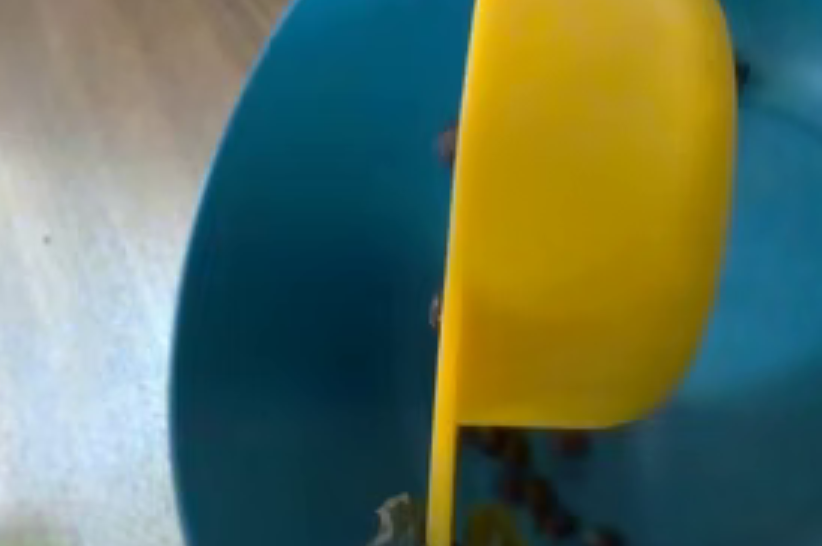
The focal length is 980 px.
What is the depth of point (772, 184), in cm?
19.3
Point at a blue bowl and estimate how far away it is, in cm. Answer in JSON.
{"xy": [805, 490], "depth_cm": 17.2}
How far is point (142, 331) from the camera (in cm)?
41.2
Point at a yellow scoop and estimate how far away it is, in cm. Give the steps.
Pixel: (598, 85)
Endpoints: (449, 252), (715, 276)
Apparent size = √((715 - 449)² + (276 - 252)²) = 267 px
Physical size ≈ 3.0 cm
Depth = focal length · physical size / apparent size = 980 · 3.0 / 267 = 11.0 cm
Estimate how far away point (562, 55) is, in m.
0.107
